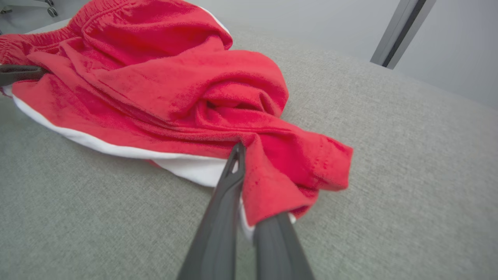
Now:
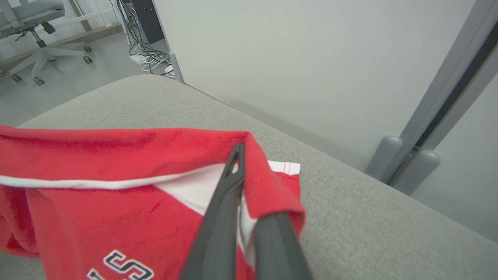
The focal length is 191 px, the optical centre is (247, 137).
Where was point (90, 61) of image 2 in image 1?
[55, 15]
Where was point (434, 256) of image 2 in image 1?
[408, 77]
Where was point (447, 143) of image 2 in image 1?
[409, 56]
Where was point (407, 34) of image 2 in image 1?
out of view
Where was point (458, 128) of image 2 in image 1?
[417, 42]
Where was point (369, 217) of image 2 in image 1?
[368, 62]
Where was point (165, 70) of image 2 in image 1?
hidden
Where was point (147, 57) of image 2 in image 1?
hidden
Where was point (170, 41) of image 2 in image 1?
out of view
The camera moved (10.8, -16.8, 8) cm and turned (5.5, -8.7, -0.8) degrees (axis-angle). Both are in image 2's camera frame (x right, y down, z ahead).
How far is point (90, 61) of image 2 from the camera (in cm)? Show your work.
Match in image 1: (55, 15)
Lens distortion: too large to triangulate
Depth ≈ 162.9 cm
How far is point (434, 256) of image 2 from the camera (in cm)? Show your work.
Match in image 1: (408, 77)
Lens distortion: too large to triangulate
Depth ≈ 16.2 cm
